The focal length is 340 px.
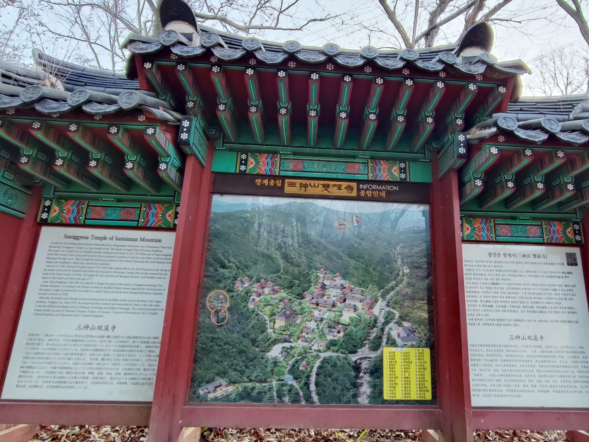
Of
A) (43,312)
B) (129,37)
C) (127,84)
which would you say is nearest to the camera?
(129,37)

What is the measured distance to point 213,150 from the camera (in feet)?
12.8

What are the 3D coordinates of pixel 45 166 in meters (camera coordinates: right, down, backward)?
(-2.48, -0.56, -3.79)

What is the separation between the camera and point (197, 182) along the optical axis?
3.64 m

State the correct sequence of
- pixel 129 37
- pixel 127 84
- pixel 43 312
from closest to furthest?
pixel 129 37 → pixel 43 312 → pixel 127 84

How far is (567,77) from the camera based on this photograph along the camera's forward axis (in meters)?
12.1

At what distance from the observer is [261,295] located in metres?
3.66

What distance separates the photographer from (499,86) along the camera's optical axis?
2947 millimetres

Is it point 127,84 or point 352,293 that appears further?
point 127,84

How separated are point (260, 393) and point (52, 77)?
160 inches

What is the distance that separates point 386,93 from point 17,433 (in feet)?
16.9

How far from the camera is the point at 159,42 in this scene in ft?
10.1

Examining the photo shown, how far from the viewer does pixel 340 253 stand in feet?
12.3

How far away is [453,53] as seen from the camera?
2935 millimetres

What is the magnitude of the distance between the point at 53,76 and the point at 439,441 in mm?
5639

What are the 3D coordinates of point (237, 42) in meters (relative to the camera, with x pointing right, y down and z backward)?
(-0.65, -2.15, -4.23)

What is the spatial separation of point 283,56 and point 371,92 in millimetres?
828

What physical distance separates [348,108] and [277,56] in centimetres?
80

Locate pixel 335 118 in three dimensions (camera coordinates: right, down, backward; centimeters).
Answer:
(46, -110, -363)

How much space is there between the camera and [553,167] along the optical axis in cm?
286

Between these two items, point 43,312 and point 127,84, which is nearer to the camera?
point 43,312

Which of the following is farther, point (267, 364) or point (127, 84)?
point (127, 84)

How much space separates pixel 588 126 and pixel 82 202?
5016 millimetres
